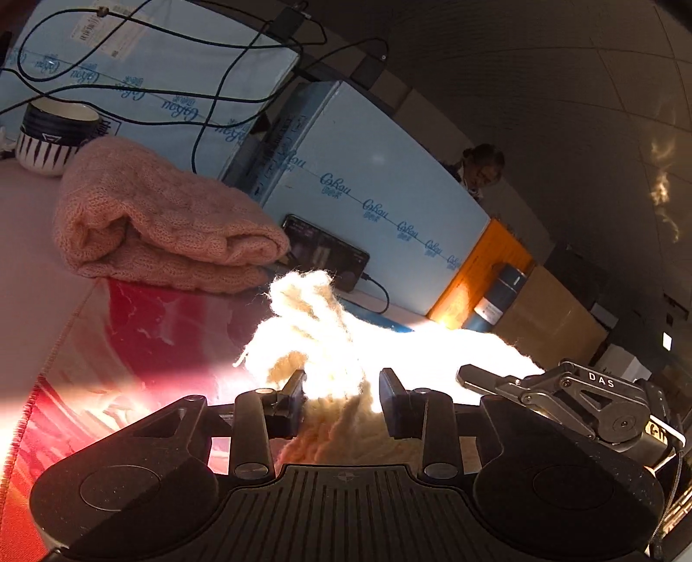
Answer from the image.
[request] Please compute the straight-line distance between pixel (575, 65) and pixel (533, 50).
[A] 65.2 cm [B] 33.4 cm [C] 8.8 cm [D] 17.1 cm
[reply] B
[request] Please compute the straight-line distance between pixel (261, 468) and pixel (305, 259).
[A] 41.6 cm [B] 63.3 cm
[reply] A
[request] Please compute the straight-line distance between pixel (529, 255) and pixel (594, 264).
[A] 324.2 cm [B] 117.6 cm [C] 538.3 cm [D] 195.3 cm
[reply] C
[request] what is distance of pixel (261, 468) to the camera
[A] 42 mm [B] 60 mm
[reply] B
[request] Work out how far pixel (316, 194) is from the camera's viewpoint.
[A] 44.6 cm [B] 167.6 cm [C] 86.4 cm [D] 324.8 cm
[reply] A
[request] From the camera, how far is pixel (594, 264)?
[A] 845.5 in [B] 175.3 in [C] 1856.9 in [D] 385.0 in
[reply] B
